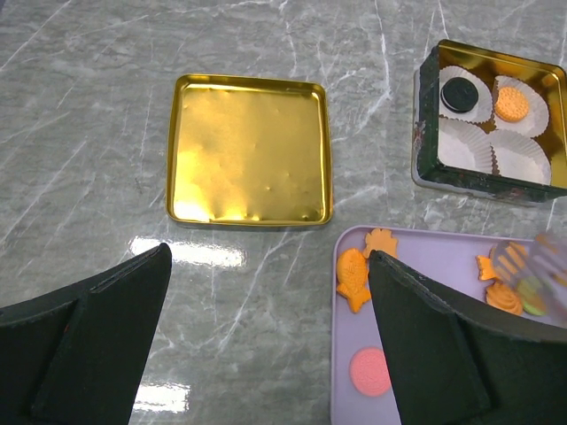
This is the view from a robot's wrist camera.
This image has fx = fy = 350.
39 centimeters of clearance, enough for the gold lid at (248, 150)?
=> Yes.
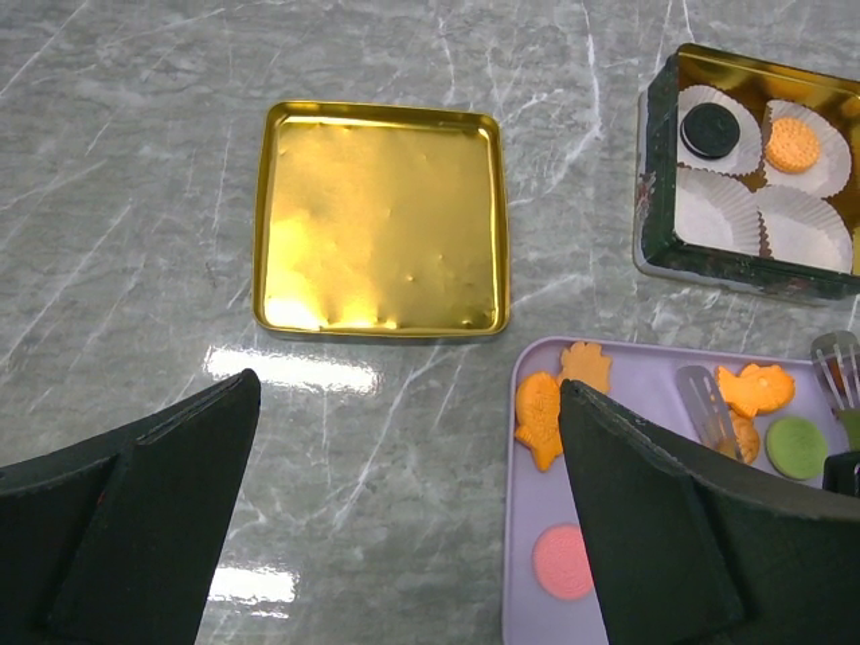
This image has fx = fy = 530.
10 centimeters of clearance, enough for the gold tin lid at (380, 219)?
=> No.
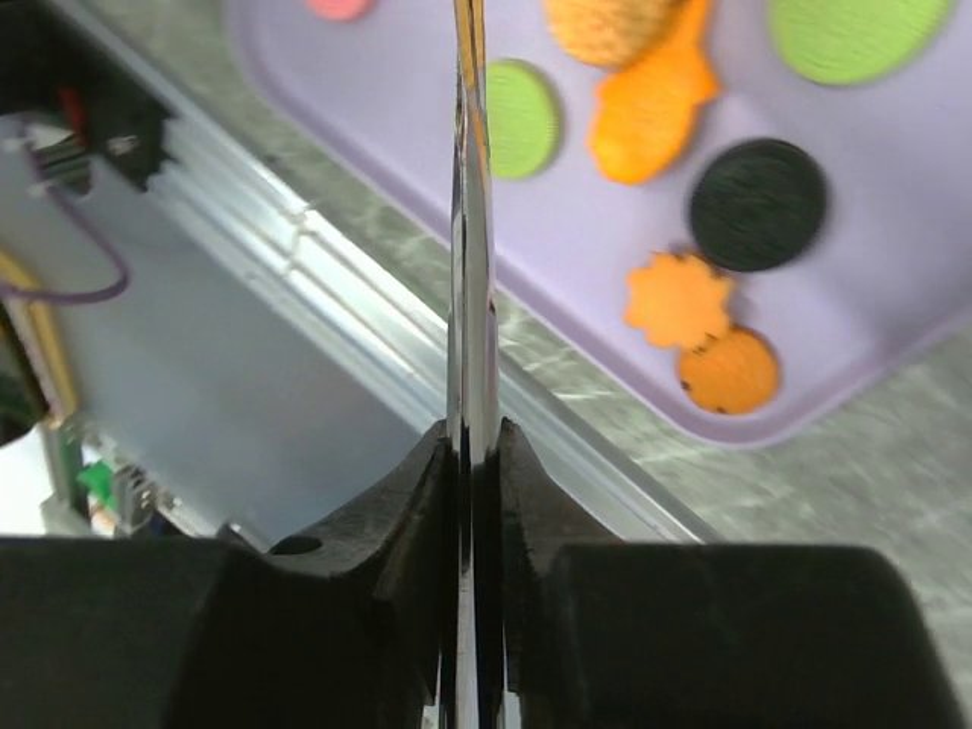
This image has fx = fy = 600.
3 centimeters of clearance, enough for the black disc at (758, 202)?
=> No.
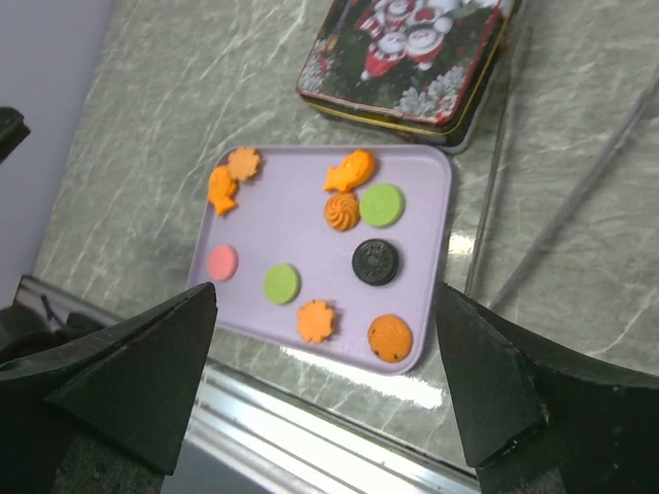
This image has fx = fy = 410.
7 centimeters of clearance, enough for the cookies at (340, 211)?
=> Yes.
